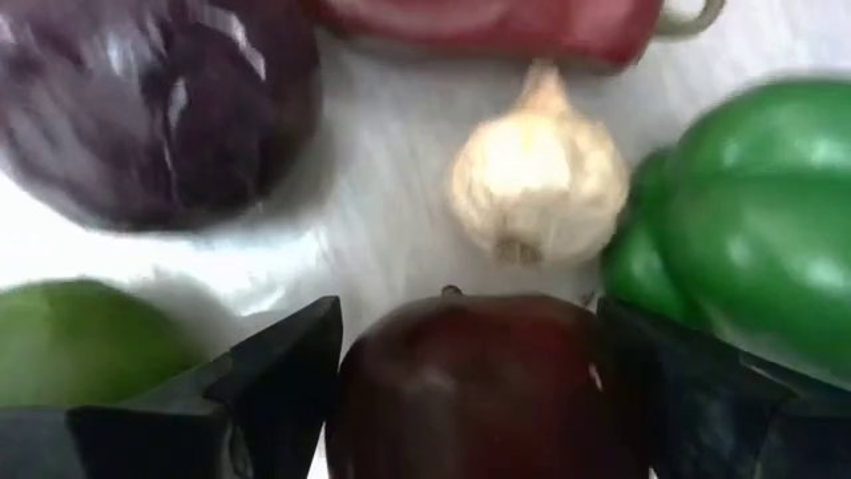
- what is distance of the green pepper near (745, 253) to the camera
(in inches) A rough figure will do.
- about 3 inches
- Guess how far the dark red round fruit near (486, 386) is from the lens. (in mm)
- about 74 millimeters
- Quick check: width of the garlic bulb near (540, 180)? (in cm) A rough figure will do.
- about 4 centimeters
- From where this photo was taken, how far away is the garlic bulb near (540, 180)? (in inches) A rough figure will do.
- about 4 inches
